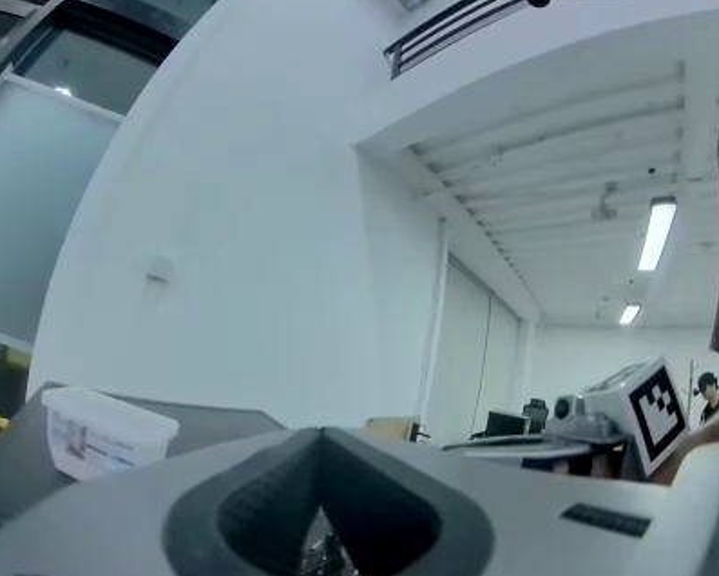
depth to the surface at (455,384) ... 2.858 meters
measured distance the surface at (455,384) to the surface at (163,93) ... 3.341 meters
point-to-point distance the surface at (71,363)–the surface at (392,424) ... 1.811 meters
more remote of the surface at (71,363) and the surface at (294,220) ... the surface at (294,220)
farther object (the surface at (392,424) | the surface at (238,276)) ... the surface at (392,424)
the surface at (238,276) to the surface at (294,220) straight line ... 0.413 meters
